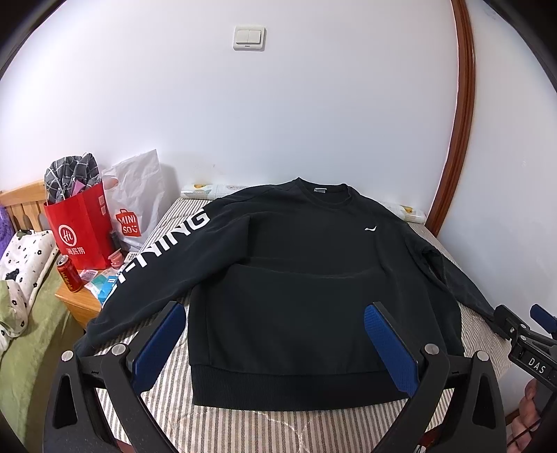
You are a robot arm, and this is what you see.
**How far away does the spot at 260,119 sit from the point where this was shot?
A. 0.890 m B. 0.563 m C. 0.356 m**
B.

**In this picture, how far from the camera is the spot at 225,228?
A. 0.473 m B. 0.711 m**
A.

**Measure the straight-line distance from the spot at 344,135 to the spot at 260,119.
A. 0.143 m B. 0.265 m**
B.

**Give me the depth of the spot at 301,92.
A. 1.045 m B. 0.522 m**
B.

**Distance between the spot at 240,322 and the spot at 374,294 please
A. 0.384 m B. 0.252 m C. 0.585 m**
B.

**Tell me the distance from the viewpoint to the spot at 374,294.
A. 0.617 m B. 0.370 m C. 1.720 m D. 1.030 m**
B.

**What's the distance to the spot at 240,322 from the camera position?
A. 1.088 m B. 0.308 m C. 2.047 m D. 0.579 m**
B.

